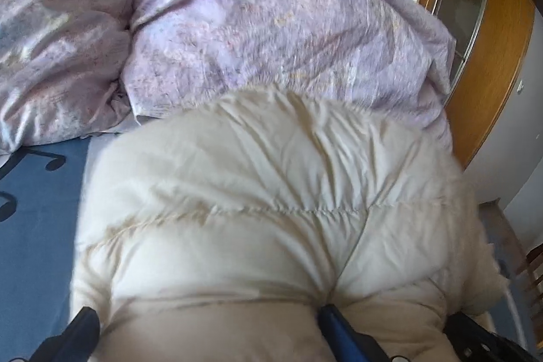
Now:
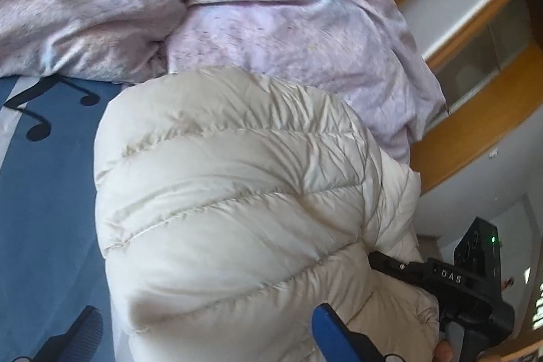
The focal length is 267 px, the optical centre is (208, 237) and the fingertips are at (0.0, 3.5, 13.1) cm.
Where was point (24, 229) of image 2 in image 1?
out of view
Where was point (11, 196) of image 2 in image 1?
out of view
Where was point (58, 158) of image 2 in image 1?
[22, 235]
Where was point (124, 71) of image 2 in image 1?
[82, 122]
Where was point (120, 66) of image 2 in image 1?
[75, 118]
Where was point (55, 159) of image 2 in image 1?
[19, 236]
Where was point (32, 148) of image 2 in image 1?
out of view
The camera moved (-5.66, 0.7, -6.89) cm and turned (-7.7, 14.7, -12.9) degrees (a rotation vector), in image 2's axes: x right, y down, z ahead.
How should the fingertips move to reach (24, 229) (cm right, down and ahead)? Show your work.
Match in image 1: out of view, so can't triangulate
Estimated depth ≈ 17.0 cm
Right of the camera ≈ -14.2 cm
Down from the camera ≈ -0.6 cm
Offset = (right, down, depth) - fingertips = (-14.2, -0.6, 17.0) - (0.0, 3.5, 13.1) = (-14.2, -4.1, 3.9) cm
Would the fingertips close on that exact spot? no
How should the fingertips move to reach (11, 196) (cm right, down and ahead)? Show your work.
Match in image 1: out of view, so can't triangulate
Estimated depth ≈ 17.3 cm
Right of the camera ≈ -16.2 cm
Down from the camera ≈ -3.3 cm
Offset = (right, down, depth) - fingertips = (-16.2, -3.3, 17.3) - (0.0, 3.5, 13.1) = (-16.2, -6.8, 4.2) cm
Would the fingertips close on that exact spot? no
